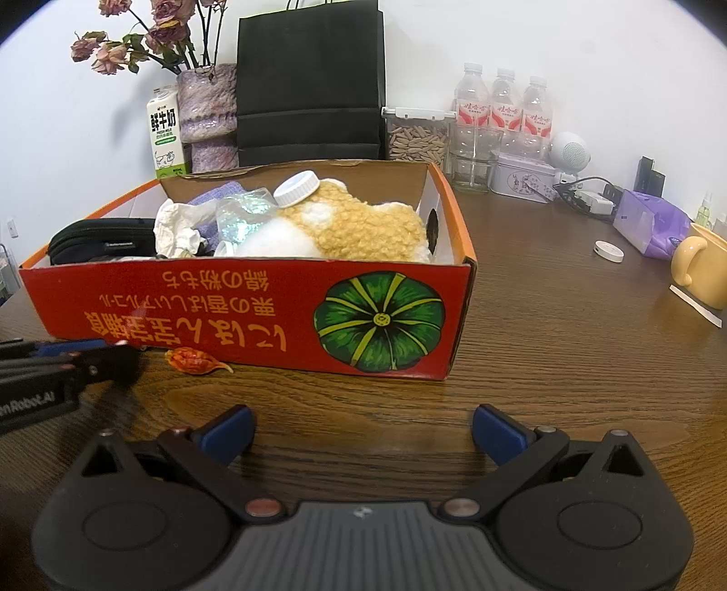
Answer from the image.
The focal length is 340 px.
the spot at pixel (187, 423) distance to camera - 156 mm
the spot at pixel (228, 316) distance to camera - 163 mm
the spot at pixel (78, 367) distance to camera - 123 mm
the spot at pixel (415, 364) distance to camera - 172 mm
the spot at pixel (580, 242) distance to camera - 352 mm
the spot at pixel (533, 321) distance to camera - 226 mm
